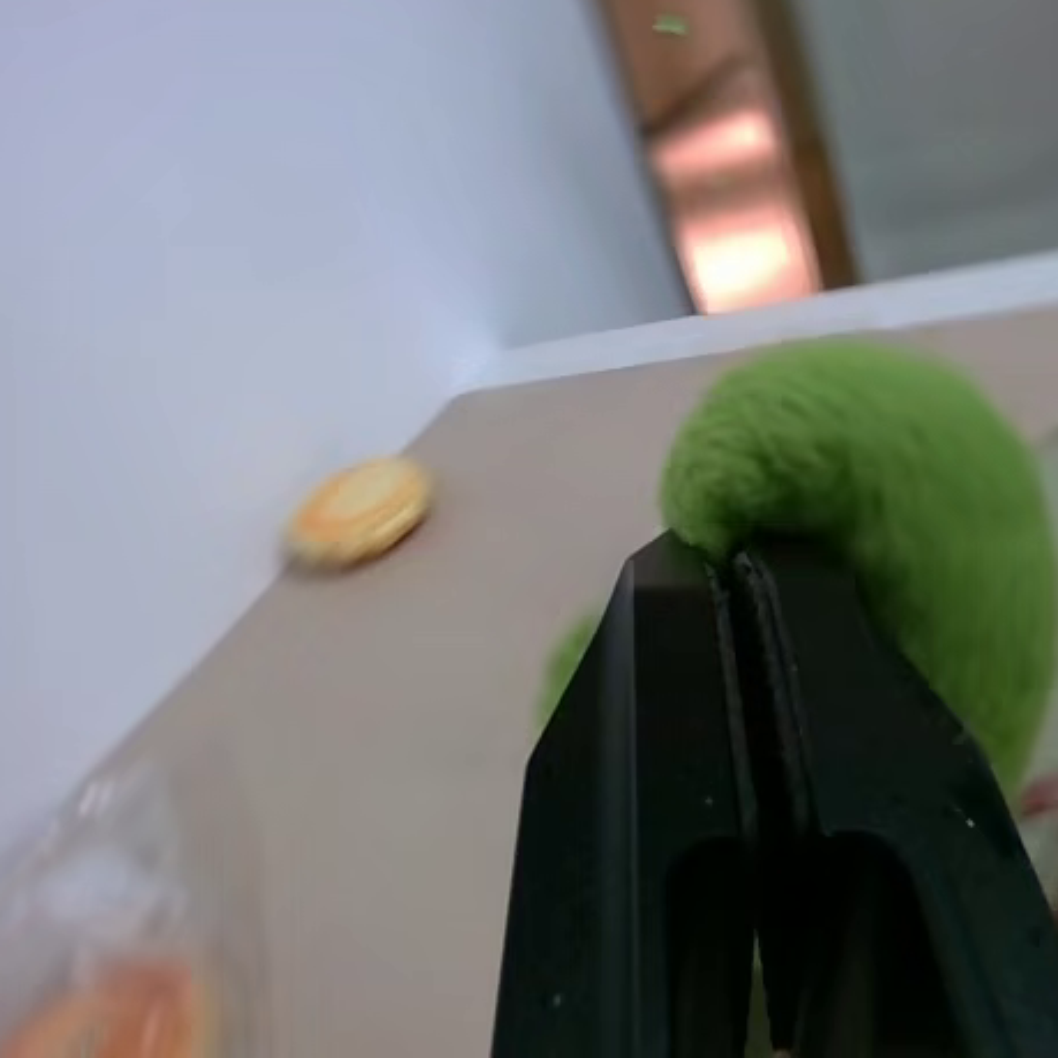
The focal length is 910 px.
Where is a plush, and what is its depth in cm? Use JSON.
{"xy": [886, 505], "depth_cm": 8.2}
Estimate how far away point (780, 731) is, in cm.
6.4
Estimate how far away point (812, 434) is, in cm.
8.5
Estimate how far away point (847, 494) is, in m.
0.082
